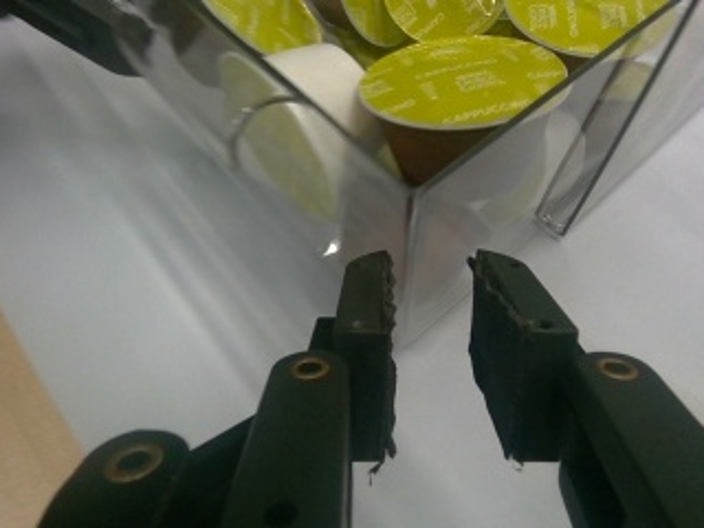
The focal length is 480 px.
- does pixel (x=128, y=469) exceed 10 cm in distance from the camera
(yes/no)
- No
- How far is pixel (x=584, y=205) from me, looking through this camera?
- 20.5 cm
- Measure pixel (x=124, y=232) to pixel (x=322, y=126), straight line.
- 15.6 cm
